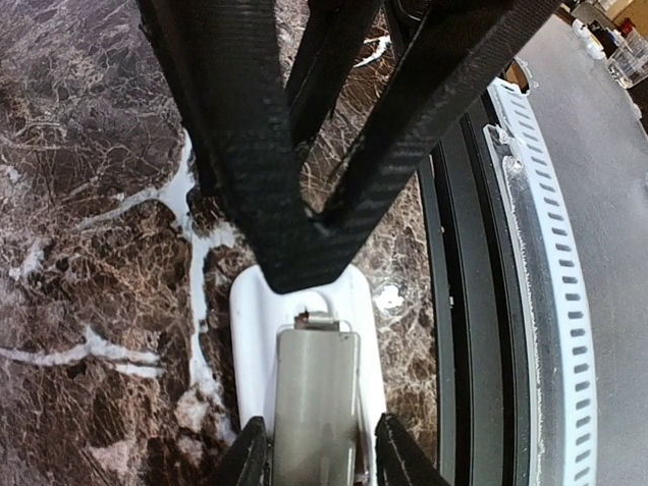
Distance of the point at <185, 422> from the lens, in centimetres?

Approximately 10.2 cm

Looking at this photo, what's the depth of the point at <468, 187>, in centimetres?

Approximately 18.0 cm

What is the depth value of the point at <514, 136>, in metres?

Approximately 0.212 m

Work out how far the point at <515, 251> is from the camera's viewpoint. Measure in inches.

Approximately 6.8 in

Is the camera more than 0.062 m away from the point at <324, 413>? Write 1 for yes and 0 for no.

1

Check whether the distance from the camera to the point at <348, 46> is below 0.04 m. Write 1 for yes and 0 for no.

0

